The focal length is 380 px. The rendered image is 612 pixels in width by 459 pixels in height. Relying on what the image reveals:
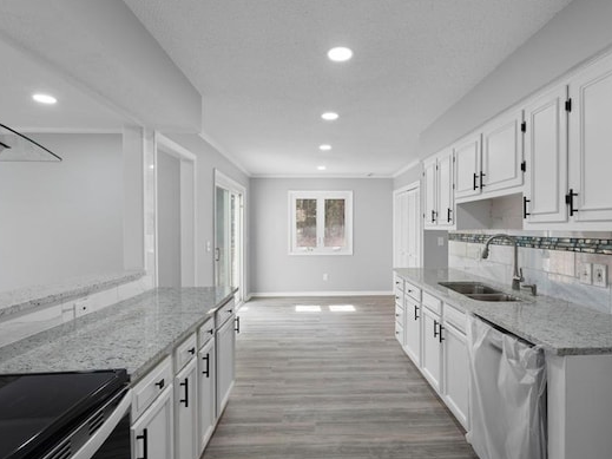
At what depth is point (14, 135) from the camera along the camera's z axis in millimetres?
1570

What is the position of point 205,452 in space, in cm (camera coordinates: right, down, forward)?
(-62, 139, 236)

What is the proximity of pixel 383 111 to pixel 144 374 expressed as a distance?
3.03 meters

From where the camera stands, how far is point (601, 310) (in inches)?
77.8

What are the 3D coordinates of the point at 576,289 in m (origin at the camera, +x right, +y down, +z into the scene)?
(1.63, 0.36, 2.19)

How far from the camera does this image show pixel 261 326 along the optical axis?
534 cm

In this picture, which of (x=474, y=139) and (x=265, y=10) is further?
(x=474, y=139)

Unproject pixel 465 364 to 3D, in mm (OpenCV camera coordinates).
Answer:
(1034, 872, 2388)

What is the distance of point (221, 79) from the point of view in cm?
285

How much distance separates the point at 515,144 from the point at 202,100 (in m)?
2.50

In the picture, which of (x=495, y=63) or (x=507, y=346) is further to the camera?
(x=495, y=63)

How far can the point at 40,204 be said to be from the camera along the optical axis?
406cm

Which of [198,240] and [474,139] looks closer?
[474,139]

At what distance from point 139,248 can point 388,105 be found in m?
2.43

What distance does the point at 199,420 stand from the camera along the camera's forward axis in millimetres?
2163

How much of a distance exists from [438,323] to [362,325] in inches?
103

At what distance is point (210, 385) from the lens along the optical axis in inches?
94.0

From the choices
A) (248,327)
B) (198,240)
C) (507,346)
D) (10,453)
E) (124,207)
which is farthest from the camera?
(248,327)

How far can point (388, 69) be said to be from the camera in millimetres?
2618

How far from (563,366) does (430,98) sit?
2.42 m

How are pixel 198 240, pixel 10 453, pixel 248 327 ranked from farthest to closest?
pixel 248 327 → pixel 198 240 → pixel 10 453

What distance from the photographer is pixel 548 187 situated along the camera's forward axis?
2.02m

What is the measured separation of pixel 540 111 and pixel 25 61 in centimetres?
309
